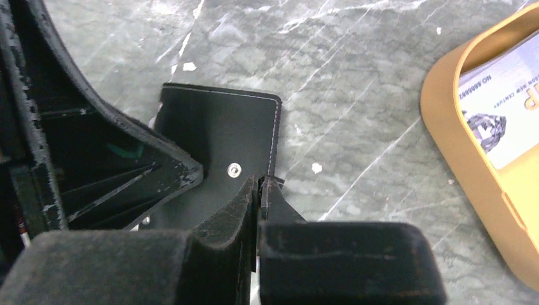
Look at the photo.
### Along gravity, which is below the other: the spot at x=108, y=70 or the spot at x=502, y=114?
the spot at x=108, y=70

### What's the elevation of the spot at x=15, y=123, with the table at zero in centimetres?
11.1 cm

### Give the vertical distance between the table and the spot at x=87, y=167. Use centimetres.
7.8 cm

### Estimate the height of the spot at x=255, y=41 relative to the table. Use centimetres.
0.0 cm

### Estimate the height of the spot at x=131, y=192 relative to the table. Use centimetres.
5.8 cm

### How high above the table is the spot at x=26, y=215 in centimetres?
10.2 cm

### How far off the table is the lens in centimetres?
19.2 cm

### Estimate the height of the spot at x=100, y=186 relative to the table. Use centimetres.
7.1 cm

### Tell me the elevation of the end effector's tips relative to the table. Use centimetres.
4.2 cm

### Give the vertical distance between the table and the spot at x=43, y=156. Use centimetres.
10.4 cm

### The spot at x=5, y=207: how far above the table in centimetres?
10.2 cm

